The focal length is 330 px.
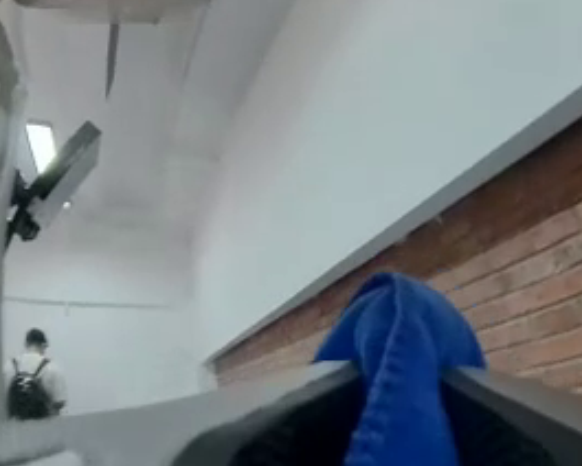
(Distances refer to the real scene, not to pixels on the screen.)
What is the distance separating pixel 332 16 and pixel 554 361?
144.4cm

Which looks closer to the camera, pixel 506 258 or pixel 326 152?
pixel 506 258

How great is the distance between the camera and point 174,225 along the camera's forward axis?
14.223 feet

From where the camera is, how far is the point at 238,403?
0.086 meters

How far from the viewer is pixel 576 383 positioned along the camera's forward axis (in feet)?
1.528

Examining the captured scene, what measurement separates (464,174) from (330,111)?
673 mm

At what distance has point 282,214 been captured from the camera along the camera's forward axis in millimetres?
1528

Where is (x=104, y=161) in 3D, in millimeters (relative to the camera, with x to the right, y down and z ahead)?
(-1802, -633, 3170)

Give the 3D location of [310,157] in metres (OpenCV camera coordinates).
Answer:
(0.069, -0.291, 1.284)

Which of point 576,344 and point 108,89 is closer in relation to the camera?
point 576,344

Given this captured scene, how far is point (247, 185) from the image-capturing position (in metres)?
2.117

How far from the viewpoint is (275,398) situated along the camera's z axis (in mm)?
87

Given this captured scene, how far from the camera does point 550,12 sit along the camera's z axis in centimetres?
40.1

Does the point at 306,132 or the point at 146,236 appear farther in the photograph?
the point at 146,236

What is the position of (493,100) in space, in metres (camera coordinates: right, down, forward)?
(0.379, -0.261, 0.531)

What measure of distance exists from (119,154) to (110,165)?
0.693 feet

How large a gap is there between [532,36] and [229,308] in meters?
2.298

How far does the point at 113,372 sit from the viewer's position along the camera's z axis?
355.2cm

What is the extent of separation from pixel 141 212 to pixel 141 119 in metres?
1.547

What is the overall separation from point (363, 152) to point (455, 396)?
924 mm

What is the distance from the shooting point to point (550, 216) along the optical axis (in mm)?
538

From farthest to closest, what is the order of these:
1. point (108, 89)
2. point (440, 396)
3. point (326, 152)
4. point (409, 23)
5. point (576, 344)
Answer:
1. point (108, 89)
2. point (326, 152)
3. point (409, 23)
4. point (576, 344)
5. point (440, 396)

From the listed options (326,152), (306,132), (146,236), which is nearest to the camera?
(326,152)
